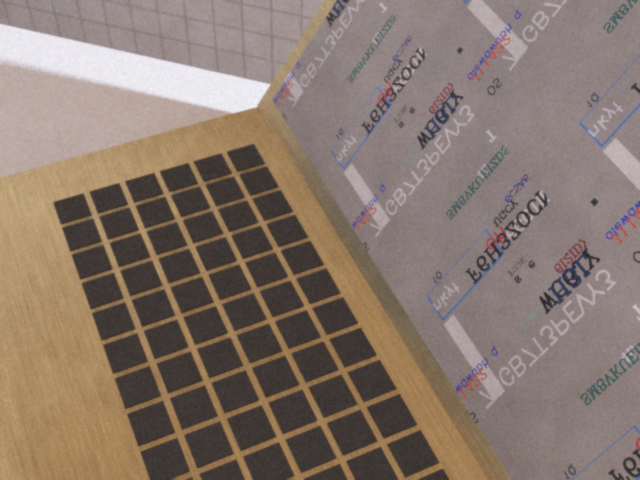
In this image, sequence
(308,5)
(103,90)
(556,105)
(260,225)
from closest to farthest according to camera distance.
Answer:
(556,105), (260,225), (103,90), (308,5)

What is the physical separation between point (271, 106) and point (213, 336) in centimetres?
15.4

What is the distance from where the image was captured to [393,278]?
40.3 centimetres

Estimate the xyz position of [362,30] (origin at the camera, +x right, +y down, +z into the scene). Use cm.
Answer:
(2.2, -10.7, 43.8)

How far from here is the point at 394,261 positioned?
1.324ft

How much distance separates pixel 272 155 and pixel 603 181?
0.197m

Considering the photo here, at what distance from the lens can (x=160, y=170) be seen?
461mm

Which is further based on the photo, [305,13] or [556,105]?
[305,13]

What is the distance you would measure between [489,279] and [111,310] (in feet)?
0.568

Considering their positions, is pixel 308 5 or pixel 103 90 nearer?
pixel 103 90

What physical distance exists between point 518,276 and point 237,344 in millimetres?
129

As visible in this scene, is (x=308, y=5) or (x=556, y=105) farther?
(x=308, y=5)

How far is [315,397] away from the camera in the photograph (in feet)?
1.225

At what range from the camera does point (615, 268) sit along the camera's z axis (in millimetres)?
321

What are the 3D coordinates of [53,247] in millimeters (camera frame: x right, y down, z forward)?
(-131, 4, 425)

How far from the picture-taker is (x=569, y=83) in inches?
13.57

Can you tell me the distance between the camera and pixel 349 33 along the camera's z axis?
0.445 m

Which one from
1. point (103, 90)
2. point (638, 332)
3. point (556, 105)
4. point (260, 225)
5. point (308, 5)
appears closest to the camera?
point (638, 332)

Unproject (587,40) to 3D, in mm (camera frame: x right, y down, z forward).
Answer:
(106, -79, 341)

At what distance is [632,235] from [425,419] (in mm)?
117

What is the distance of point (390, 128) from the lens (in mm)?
415

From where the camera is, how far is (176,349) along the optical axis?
0.387 m

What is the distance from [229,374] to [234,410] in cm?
1.8
